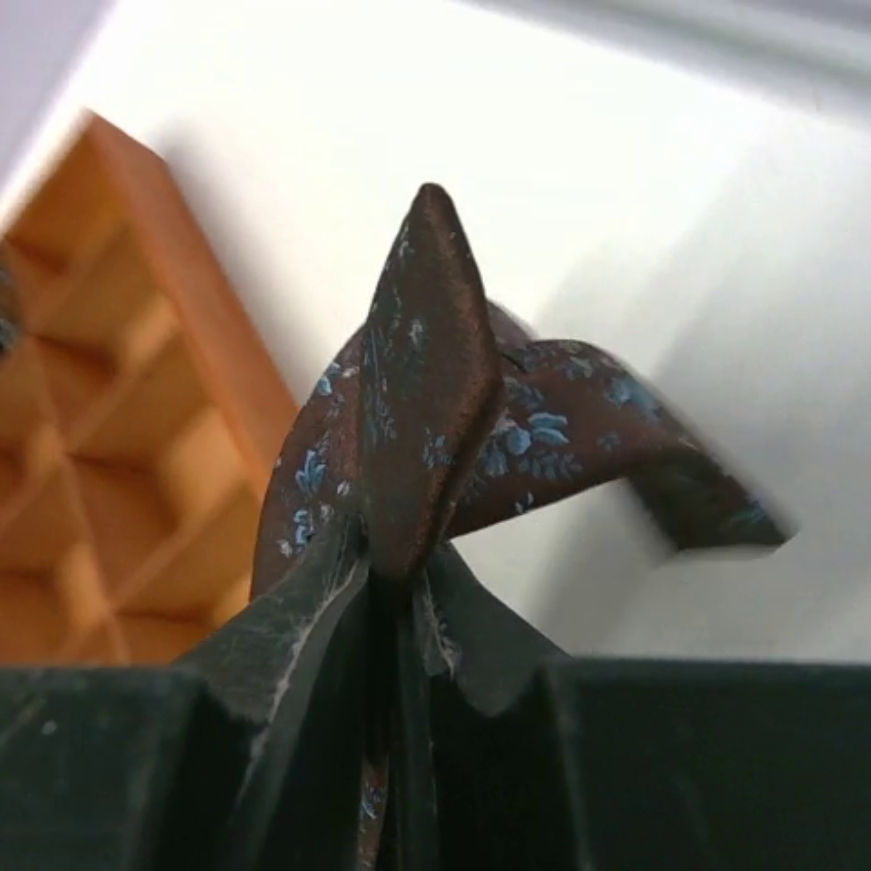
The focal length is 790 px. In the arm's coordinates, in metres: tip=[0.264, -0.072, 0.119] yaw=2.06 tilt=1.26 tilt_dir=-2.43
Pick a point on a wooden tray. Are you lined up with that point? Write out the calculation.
Wooden tray: at (106, 445)
Going straight down, the gripper lands at: (603, 593)
Error right in the picture ≈ -0.208 m
Error up in the picture ≈ 0.075 m
Picture right, in the arm's axes = (cos(yaw), sin(yaw)) = (cos(2.06), sin(2.06)) = (-0.470, 0.883)
Picture up, in the arm's axes = (-sin(yaw), cos(yaw)) = (-0.883, -0.470)
Move = error right × picture right + error up × picture up = -0.208 × (-0.470, 0.883) + 0.075 × (-0.883, -0.470) = (0.032, -0.219) m
New position = tip + move = (0.264, -0.072) + (0.032, -0.219) = (0.296, -0.291) m
Distance to move = √(0.032² + (-0.219)²) = 0.221 m
Lined up (within 0.02 m)? 0.221 ≥ 0.02, so no
